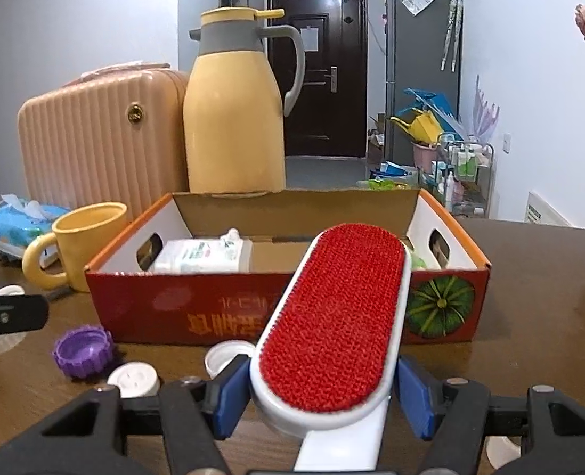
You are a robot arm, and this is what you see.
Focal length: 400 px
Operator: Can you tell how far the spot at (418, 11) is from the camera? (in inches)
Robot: approx. 99.5 inches
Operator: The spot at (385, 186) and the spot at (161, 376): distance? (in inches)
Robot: approx. 103.7 inches
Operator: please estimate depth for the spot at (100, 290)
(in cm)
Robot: approx. 30.4 centimeters
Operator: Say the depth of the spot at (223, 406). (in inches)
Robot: approx. 3.8 inches
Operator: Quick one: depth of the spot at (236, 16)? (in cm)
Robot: approx. 46.4 centimeters
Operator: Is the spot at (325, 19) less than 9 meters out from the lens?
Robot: yes
